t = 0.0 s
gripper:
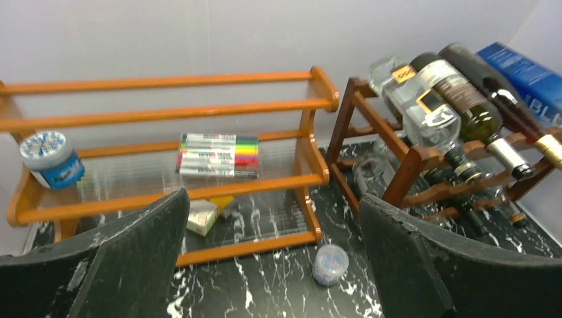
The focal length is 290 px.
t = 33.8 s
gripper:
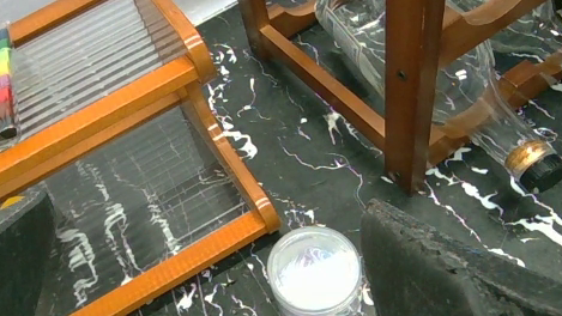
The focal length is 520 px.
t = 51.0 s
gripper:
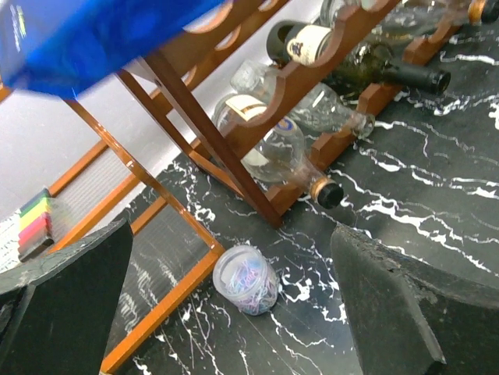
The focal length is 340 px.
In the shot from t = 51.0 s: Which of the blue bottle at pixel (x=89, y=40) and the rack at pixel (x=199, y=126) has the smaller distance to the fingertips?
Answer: the blue bottle
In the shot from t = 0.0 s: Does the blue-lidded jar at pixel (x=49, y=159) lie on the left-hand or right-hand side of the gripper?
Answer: left
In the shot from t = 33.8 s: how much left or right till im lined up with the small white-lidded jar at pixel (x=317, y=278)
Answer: right: 0.069 meters
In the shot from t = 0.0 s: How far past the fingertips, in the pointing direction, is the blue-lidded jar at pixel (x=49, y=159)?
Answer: approx. 0.186 meters
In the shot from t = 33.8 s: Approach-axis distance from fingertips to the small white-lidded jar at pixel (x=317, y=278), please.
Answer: approx. 0.064 meters
